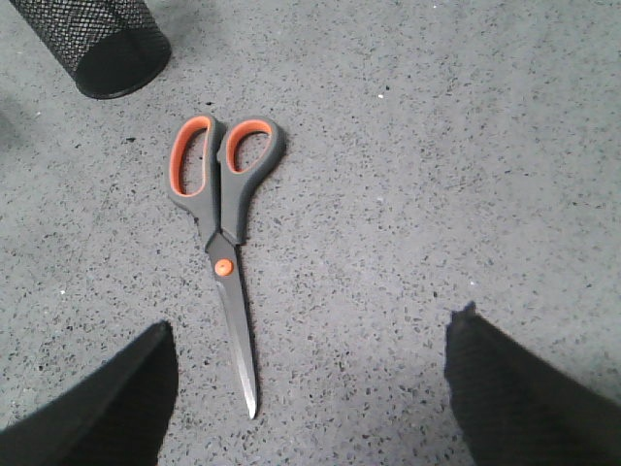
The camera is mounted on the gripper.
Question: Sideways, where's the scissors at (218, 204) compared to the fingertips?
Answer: 56 millimeters to the left.

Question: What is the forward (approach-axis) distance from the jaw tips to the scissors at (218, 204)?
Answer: Roughly 178 millimeters.

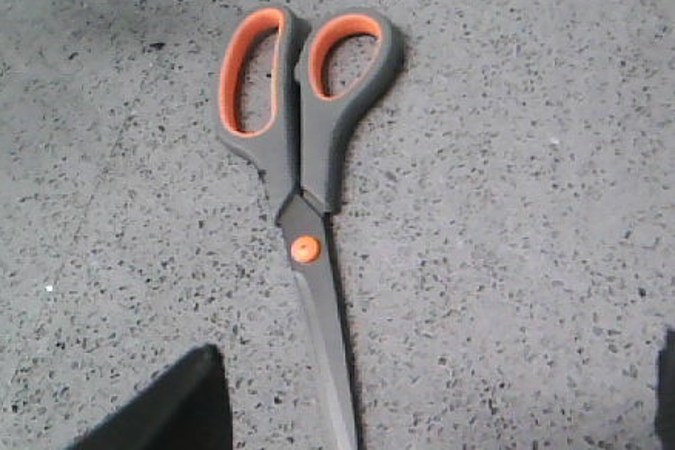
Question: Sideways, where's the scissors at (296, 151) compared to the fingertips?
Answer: 56 millimeters to the left.

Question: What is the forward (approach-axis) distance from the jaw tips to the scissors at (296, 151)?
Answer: Roughly 176 millimeters.

